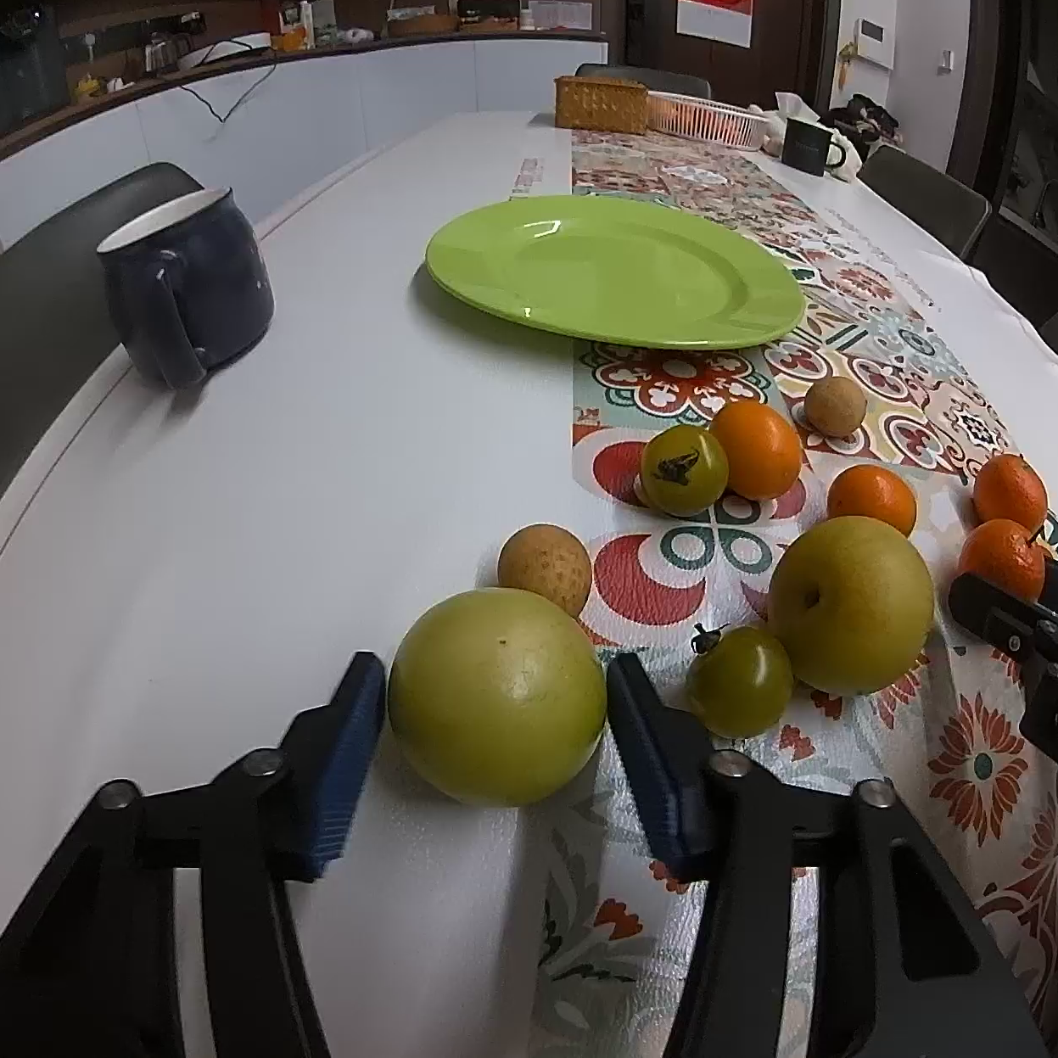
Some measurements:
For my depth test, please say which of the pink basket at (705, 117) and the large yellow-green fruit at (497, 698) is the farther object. the pink basket
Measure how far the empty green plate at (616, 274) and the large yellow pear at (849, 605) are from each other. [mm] 240 mm
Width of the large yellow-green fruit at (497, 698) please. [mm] 44 mm
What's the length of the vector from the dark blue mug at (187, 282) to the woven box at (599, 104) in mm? 814 mm
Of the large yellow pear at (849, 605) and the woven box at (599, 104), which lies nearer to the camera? the large yellow pear
